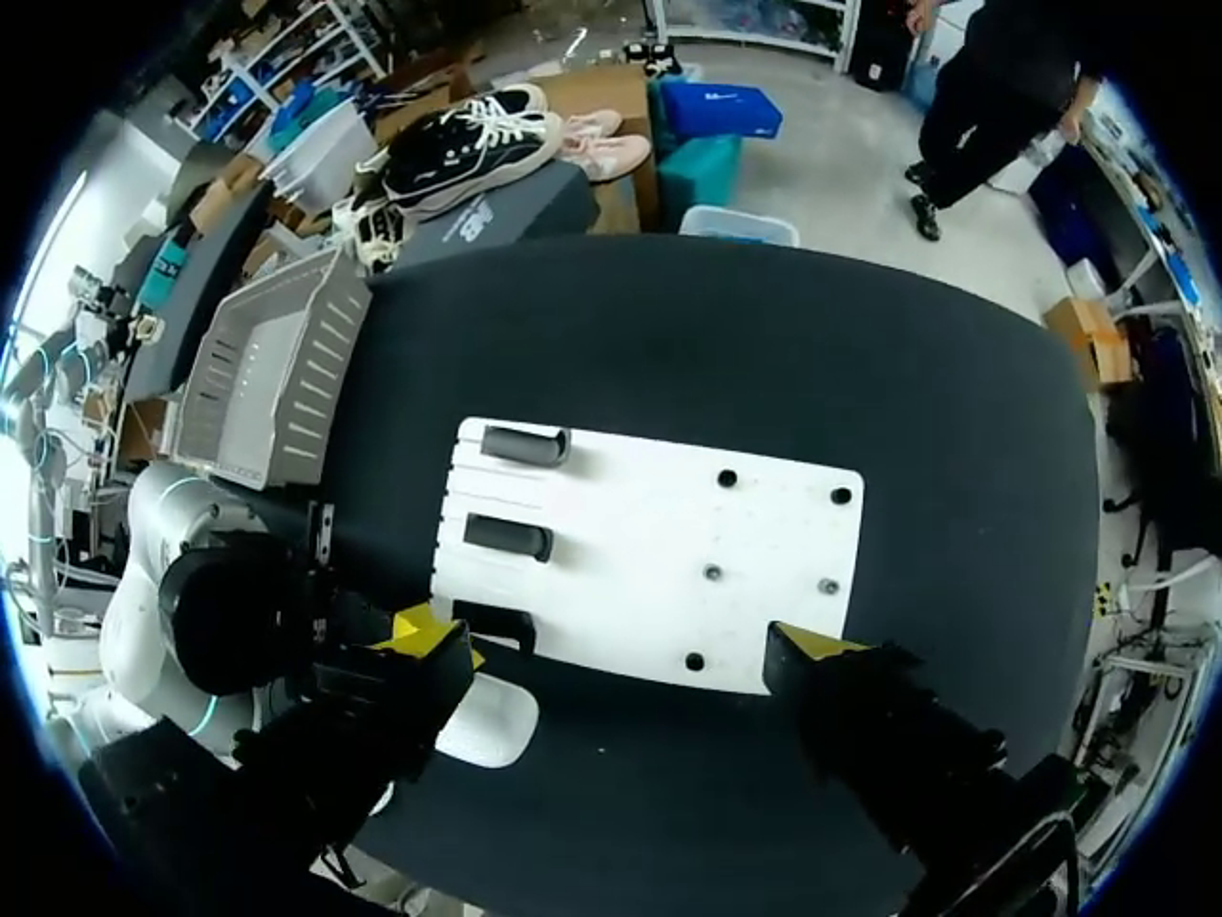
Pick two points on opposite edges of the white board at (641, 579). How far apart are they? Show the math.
Real span ≈ 15.9 cm
Endpoints: (627, 674), (662, 442)
Span in the image = sqrt((662 - 627)^2 + (674 - 442)^2) = 235 px
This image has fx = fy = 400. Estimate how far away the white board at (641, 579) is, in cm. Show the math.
Depth = focal length * real span / span in the image = 400 * 15.9 / 235 = 27.1 cm
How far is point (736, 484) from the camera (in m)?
0.256
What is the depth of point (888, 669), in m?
0.068
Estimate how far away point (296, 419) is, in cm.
27.8
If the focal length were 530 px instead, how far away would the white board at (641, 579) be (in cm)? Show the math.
Depth = focal length * real span / span in the image = 530 * 15.9 / 235 = 35.9 cm
